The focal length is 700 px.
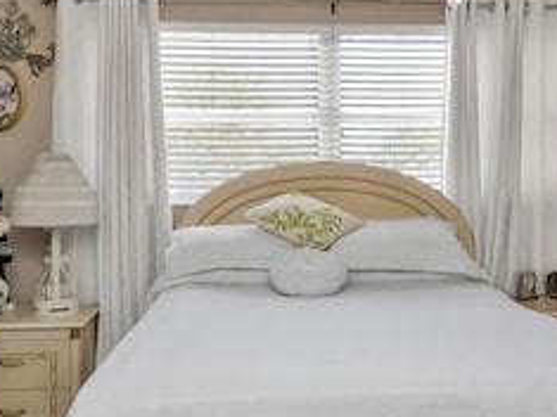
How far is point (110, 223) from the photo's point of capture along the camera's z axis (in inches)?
148

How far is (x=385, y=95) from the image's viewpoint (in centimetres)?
392

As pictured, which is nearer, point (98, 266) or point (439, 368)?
point (439, 368)

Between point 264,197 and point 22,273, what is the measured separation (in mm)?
1368

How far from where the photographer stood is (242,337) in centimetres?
235

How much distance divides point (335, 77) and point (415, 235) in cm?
109

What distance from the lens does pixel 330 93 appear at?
3914 mm

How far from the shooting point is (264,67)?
3.90m

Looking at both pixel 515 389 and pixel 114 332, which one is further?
pixel 114 332

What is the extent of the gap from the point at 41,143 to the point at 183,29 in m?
0.98

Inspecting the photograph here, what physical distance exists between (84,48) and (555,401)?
2.98m

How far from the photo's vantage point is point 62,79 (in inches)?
149

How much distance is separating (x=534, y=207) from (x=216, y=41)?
6.55ft

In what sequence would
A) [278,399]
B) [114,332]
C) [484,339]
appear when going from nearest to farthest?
[278,399] → [484,339] → [114,332]

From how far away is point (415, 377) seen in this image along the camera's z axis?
1.91 meters

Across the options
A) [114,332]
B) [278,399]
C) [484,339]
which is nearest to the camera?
[278,399]

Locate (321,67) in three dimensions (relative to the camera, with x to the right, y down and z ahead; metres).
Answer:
(0.25, -0.80, 3.91)

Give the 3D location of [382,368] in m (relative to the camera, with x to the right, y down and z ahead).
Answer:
(0.30, 0.44, 1.97)

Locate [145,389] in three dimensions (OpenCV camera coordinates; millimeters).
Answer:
(-338, 470, 1910)

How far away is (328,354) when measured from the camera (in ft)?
6.93

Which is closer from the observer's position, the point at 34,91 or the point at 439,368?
the point at 439,368

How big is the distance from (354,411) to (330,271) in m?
1.25

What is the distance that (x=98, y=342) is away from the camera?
3810 mm
